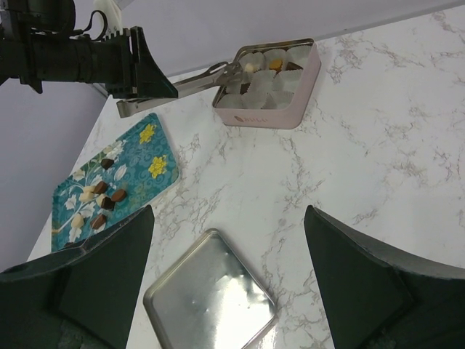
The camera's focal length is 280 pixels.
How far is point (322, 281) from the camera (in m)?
0.12
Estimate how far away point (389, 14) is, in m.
0.57
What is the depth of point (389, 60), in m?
0.52
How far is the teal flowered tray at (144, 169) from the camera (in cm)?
72.1
